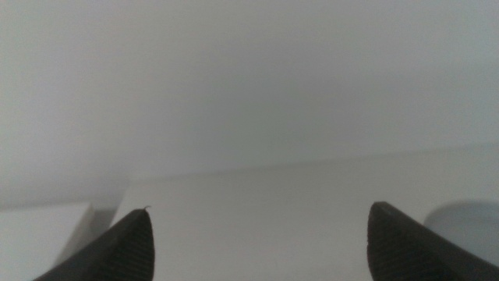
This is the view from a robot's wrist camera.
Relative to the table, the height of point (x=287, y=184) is 0.0 cm.
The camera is 36.2 cm above the table.
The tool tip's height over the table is 28.2 cm.
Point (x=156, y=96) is 17.7 cm above the table.
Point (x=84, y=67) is 24.0 cm above the table.
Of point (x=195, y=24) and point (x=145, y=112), point (x=195, y=24) is higher.
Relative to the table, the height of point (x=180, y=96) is 17.2 cm.
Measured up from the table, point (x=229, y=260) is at 0.0 cm.
